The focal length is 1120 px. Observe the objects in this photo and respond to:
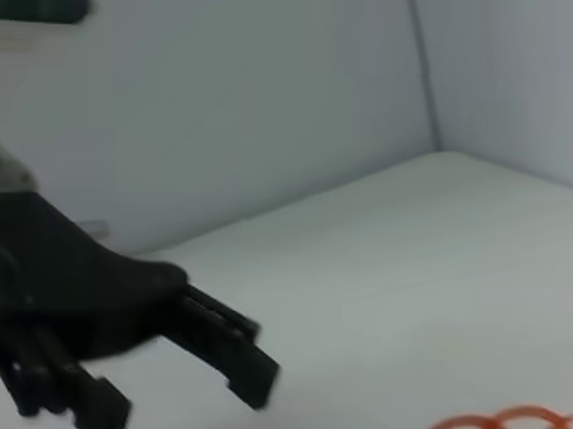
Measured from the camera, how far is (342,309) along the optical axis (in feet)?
2.477

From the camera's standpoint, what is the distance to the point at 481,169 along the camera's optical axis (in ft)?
3.133

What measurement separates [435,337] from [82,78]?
0.384 metres

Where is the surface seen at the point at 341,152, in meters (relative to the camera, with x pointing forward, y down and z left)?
(1.009, -0.056, -0.049)

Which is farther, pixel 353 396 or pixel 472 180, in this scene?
pixel 472 180

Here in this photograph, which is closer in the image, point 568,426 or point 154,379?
point 568,426

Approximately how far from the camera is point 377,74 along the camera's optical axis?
1.005 m

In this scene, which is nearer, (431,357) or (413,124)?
(431,357)

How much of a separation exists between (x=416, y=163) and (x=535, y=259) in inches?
10.52

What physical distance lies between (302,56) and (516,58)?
0.195m

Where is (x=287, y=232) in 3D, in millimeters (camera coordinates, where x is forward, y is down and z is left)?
(921, 14, -1)

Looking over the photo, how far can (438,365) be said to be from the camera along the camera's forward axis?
65.3cm

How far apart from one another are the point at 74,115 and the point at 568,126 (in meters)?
0.389

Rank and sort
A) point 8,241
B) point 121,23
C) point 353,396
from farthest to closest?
point 121,23 → point 353,396 → point 8,241

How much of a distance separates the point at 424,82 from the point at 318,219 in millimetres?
183

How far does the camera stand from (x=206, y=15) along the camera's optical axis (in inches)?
36.74

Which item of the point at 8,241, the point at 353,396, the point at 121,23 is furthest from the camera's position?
the point at 121,23

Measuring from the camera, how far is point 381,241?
85.4 centimetres

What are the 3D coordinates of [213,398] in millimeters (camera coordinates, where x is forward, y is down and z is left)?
(679, 111, 44)

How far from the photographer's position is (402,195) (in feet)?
3.093

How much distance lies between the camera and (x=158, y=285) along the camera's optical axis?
1.574 feet

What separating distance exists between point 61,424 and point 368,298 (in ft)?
0.713

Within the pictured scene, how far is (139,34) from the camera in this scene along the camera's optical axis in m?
0.914
